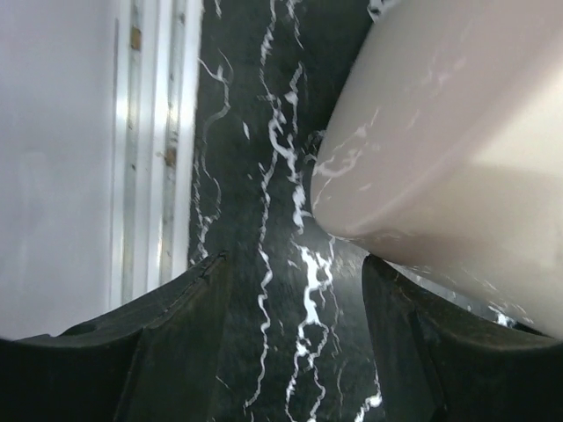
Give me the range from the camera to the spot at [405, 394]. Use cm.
8.6 cm
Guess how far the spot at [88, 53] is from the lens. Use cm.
27.4 cm
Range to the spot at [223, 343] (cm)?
30.1 cm
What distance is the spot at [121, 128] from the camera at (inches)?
12.4 in
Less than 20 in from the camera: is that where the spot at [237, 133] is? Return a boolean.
true
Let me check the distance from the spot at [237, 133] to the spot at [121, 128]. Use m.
0.108 m
